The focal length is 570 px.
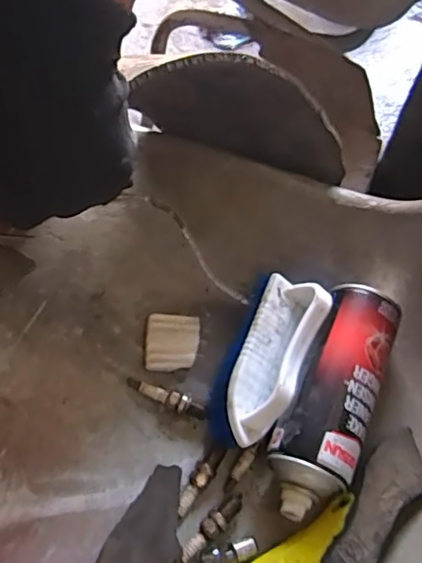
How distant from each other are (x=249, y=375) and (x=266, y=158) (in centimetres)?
21.8

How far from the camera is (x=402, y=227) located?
0.521m

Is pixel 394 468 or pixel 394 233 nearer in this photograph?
pixel 394 468

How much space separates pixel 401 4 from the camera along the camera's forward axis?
2.166 feet

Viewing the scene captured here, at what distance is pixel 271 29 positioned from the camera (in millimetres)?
775

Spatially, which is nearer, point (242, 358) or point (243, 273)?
point (242, 358)

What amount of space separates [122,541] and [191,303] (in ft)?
0.684

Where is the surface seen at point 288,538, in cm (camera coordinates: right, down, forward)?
(5.8, 19.2, 42.0)

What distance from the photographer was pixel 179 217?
0.543m

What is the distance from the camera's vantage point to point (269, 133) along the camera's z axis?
51.7cm

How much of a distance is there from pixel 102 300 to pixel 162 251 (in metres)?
0.076

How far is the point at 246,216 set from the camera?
1.783ft

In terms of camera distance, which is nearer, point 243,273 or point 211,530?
point 211,530

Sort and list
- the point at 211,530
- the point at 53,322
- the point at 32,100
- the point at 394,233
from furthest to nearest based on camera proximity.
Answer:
the point at 394,233 → the point at 53,322 → the point at 211,530 → the point at 32,100

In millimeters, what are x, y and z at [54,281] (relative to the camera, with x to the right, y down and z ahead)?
(-137, 0, 497)

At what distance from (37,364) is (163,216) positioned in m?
0.182

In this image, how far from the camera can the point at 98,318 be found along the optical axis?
486mm

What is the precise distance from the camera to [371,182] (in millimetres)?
683

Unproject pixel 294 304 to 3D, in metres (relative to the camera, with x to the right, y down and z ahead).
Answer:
(0.071, 0.020, 0.488)

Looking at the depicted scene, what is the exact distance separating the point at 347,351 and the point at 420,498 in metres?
0.124

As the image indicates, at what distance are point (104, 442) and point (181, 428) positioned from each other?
0.207 ft

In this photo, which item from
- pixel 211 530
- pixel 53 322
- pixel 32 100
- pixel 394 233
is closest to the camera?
pixel 32 100

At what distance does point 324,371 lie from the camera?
44.0 cm
